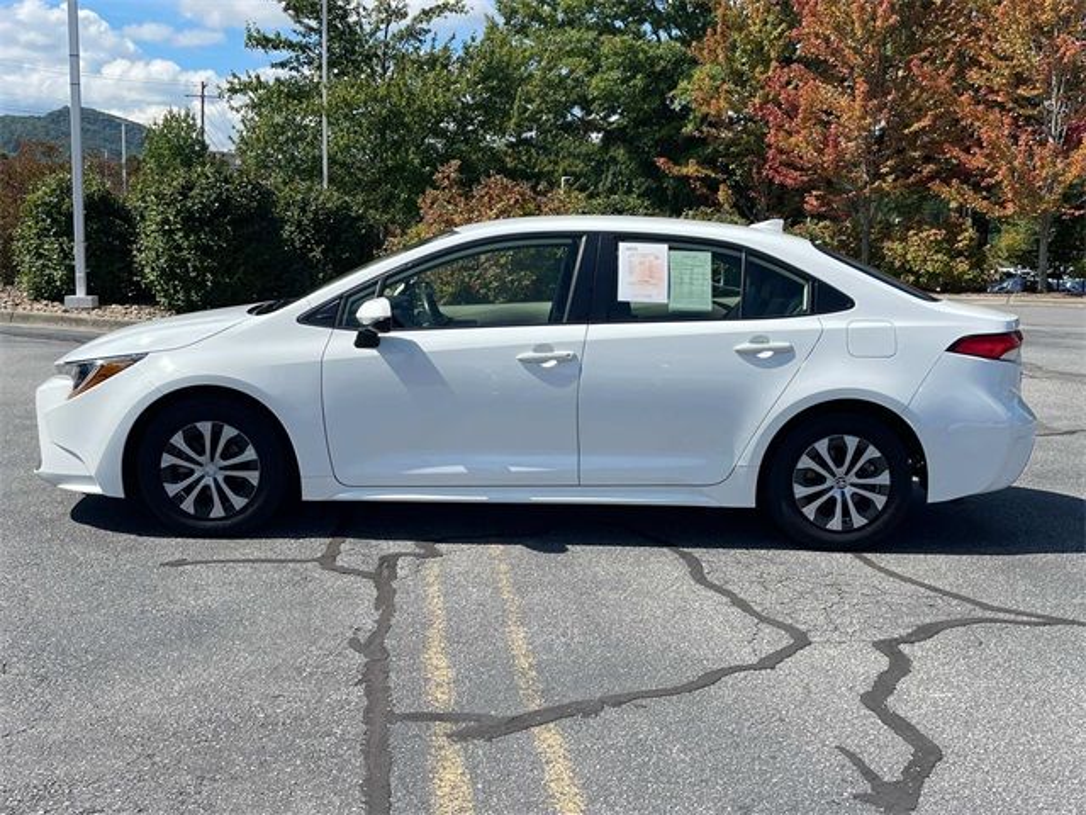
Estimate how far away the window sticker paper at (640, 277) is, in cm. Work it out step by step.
Edge pixels: (642, 242), (642, 303)
Actual size ≈ 30.1 cm
Apparent size = 303 − 242 = 61 px
Focal length ≈ 1060 px
Distance from the camera = focal length × actual size ÷ apparent size = 1060 × 30.1 ÷ 61 = 523.0 cm
